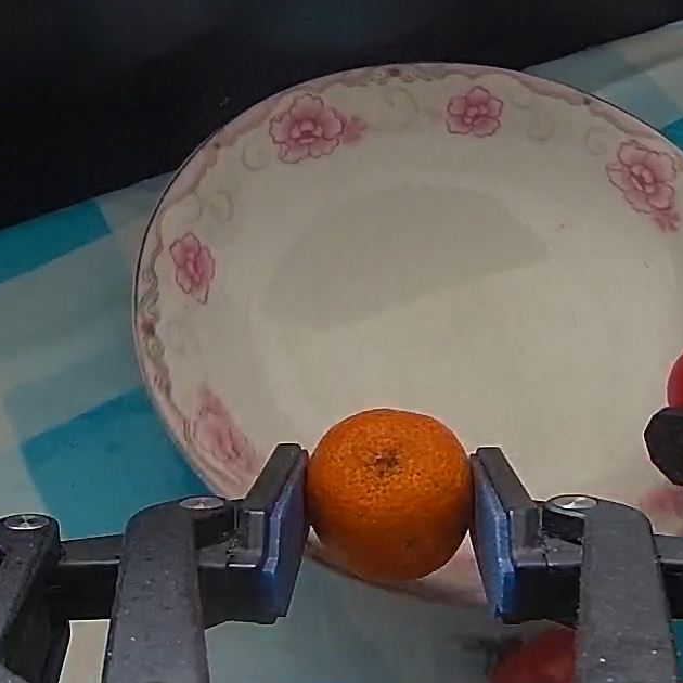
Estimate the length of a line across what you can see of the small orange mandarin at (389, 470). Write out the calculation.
True span: about 3.0 cm
Edges: (389, 409), (389, 581)
Span in the image = 581 - 409 = 172 px
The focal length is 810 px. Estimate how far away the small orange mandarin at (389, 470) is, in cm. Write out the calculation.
Distance from the camera = focal length * true span / span in the image = 810 * 3.0 / 172 = 14.1 cm
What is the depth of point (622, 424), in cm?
21.6
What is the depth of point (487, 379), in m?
0.224
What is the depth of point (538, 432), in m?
0.214
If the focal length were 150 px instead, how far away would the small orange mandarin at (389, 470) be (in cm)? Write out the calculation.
Distance from the camera = focal length * true span / span in the image = 150 * 3.0 / 172 = 2.6 cm
